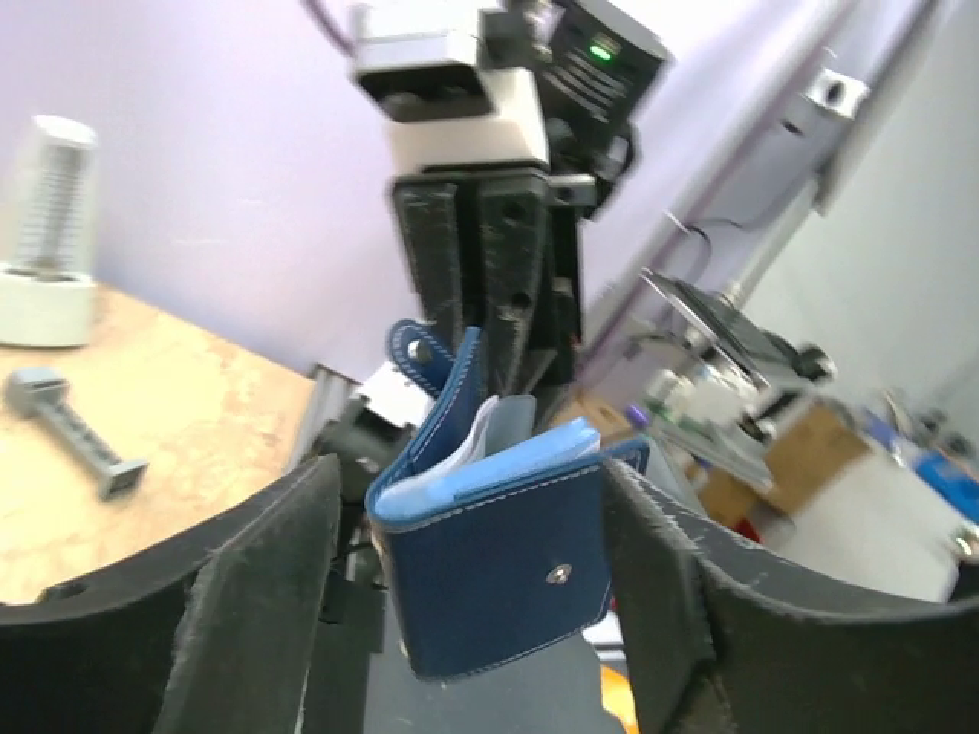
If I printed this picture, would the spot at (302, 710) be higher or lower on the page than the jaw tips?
Lower.

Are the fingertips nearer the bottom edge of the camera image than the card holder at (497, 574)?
No.

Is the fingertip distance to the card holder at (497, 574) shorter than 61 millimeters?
Yes.

